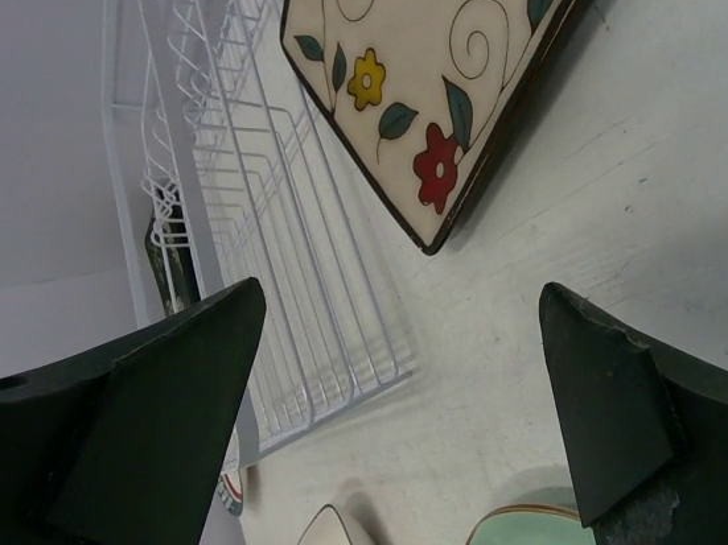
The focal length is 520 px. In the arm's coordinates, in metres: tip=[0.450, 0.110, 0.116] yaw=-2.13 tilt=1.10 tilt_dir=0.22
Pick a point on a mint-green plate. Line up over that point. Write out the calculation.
Mint-green plate: pixel (515, 524)
Going straight down, the gripper lands at: (601, 251)
Error right in the image: about -0.022 m
Error up in the image: about -0.131 m
Image right, in the arm's axes = (cos(yaw), sin(yaw)) = (cos(-2.13), sin(-2.13)) = (-0.531, -0.848)
Image up, in the arm's axes = (-sin(yaw), cos(yaw)) = (0.848, -0.531)
Move = error right * image right + error up * image up = -0.022 * (-0.531, -0.848) + (-0.131) * (0.848, -0.531) = (-0.099, 0.088) m
Target = tip + move = (0.450, 0.110) + (-0.099, 0.088) = (0.351, 0.198) m
Distance to move = sqrt((-0.099)^2 + 0.088^2) = 0.132 m
Already lined up (within 0.02 m)? 0.132 >= 0.02, so no
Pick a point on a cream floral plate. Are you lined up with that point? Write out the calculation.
Cream floral plate: pixel (424, 17)
Going straight down, the gripper lands at: (601, 251)
Error right in the image: about -0.099 m
Error up in the image: about 0.101 m
Image right, in the arm's axes = (cos(yaw), sin(yaw)) = (cos(-2.13), sin(-2.13)) = (-0.531, -0.848)
Image up, in the arm's axes = (-sin(yaw), cos(yaw)) = (0.848, -0.531)
Move = error right * image right + error up * image up = -0.099 * (-0.531, -0.848) + 0.101 * (0.848, -0.531) = (0.138, 0.030) m
Target = tip + move = (0.450, 0.110) + (0.138, 0.030) = (0.588, 0.140) m
Distance to move = sqrt(0.138^2 + 0.030^2) = 0.141 m
Lined up (within 0.02 m)? 0.141 >= 0.02, so no
